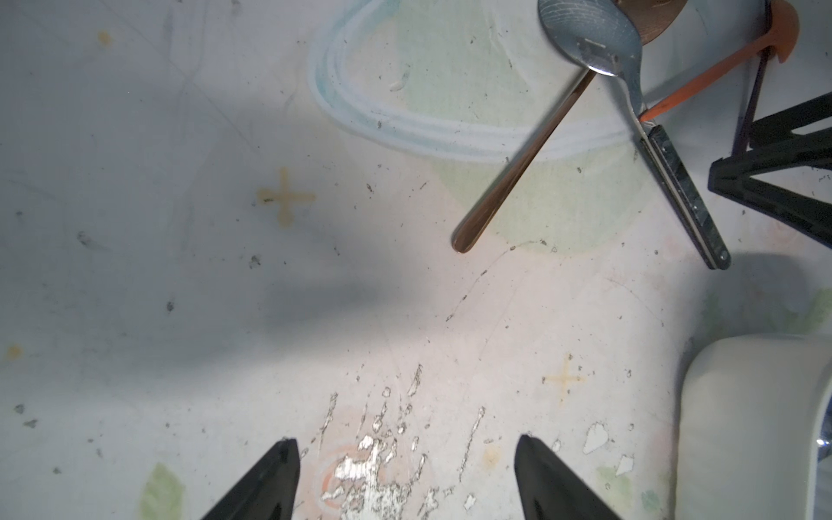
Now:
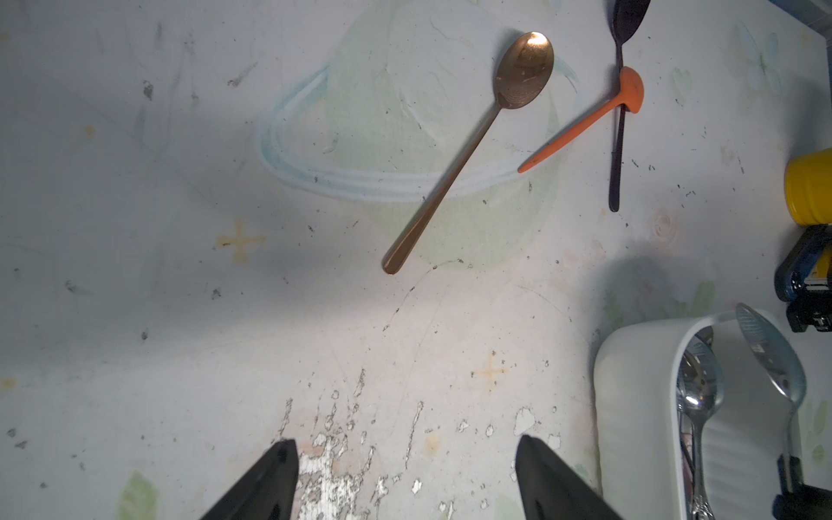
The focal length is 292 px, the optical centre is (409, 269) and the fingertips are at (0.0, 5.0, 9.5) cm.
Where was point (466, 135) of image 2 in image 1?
[566, 81]
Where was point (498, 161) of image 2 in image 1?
[601, 119]
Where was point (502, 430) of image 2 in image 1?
[570, 446]
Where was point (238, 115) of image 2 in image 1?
[288, 30]
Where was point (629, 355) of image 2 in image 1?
[729, 372]
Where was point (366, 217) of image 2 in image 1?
[437, 178]
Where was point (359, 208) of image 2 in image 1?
[429, 166]
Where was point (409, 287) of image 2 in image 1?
[481, 270]
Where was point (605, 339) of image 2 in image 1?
[700, 351]
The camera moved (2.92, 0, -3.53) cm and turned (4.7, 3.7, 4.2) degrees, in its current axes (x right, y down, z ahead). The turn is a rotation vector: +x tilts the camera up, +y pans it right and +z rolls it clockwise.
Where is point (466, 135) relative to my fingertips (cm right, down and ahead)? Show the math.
Match in image 1: (566, 81)
Lens distortion: small
With the camera's turn undone = (566, 81) rotated by (-4.7, -3.7, -4.2) degrees = (524, 109)
Parallax in x = 524 - 466 = 58 px
Pixels from centre = 524 - 409 = 115 px
Depth = (focal length * move right - pixels from centre * move ahead) / parallax = (292 * 2.92 - 115 * (-3.53)) / 58 = (852.64 - (-405.95)) / 58 = 1258.59 / 58 = 21.7 cm
Right of the camera ~ 4.3 cm
Down from the camera ~ -9.4 cm
Offset = (right, down, depth) - fingertips = (4.3, -9.4, 21.7) - (0.0, 5.0, 9.5) = (4.3, -14.4, 12.2) cm
Would the fingertips close on that exact spot? no
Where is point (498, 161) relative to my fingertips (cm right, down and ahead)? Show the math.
Match in image 1: (601, 119)
Lens distortion: small
With the camera's turn undone = (601, 119) rotated by (-4.7, -3.7, -4.2) degrees = (559, 141)
Parallax in x = 559 - 498 = 61 px
Pixels from centre = 559 - 409 = 150 px
Depth = (focal length * move right - pixels from centre * move ahead) / parallax = (292 * 2.92 - 150 * (-3.53)) / 61 = (852.64 - (-529.5)) / 61 = 1382.14 / 61 = 22.7 cm
Right of the camera ~ 6.9 cm
Down from the camera ~ -7.9 cm
Offset = (right, down, depth) - fingertips = (6.9, -7.9, 22.7) - (0.0, 5.0, 9.5) = (6.9, -12.9, 13.2) cm
Would the fingertips close on that exact spot? no
